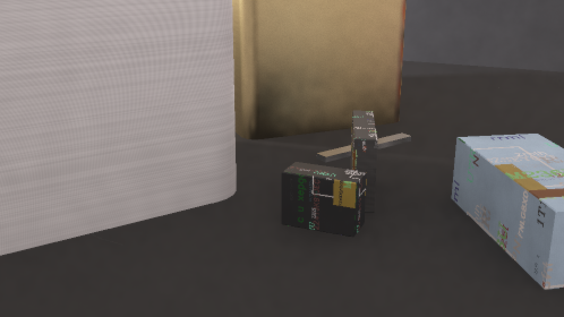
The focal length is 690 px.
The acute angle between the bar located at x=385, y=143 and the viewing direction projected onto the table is 54 deg.
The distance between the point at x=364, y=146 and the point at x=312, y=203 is 63 mm.
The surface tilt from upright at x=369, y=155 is 0 deg.
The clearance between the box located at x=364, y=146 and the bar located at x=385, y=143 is 44 mm.
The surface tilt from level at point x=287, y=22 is 90 deg.
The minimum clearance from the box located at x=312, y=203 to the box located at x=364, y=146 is 18 mm.
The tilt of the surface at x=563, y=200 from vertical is 90 deg.
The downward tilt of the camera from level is 19 deg.
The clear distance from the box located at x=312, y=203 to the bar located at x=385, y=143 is 127 mm.
